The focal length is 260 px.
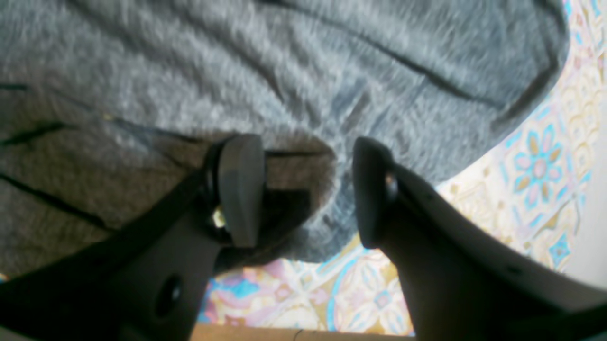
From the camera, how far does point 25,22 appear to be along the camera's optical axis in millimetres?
93

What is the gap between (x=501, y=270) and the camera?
50 mm

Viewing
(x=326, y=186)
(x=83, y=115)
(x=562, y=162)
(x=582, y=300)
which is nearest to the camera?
(x=582, y=300)

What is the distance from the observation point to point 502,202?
0.210 metres

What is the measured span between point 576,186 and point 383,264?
218 mm

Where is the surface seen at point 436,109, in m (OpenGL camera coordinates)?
(0.080, 0.037, -0.156)

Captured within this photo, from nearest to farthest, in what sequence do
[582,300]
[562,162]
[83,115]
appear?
[582,300]
[83,115]
[562,162]

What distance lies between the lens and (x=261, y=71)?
117mm

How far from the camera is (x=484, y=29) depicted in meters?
0.173

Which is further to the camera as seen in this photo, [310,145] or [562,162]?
[562,162]

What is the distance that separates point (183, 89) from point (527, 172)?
26.5cm

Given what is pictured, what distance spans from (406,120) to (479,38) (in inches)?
3.23

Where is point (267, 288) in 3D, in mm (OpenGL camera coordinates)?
(-21, -70, -155)

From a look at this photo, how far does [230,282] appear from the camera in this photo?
147 mm

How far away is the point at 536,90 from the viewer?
0.607ft

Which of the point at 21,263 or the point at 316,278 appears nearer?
the point at 21,263

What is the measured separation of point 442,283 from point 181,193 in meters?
0.076

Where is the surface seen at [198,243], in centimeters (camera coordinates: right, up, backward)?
(-3.2, -2.2, -8.0)

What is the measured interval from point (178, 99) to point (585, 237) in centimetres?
37.9

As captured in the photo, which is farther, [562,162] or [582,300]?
[562,162]

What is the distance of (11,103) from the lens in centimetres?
9.4

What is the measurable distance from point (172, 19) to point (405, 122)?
125 millimetres

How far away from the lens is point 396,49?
0.149m
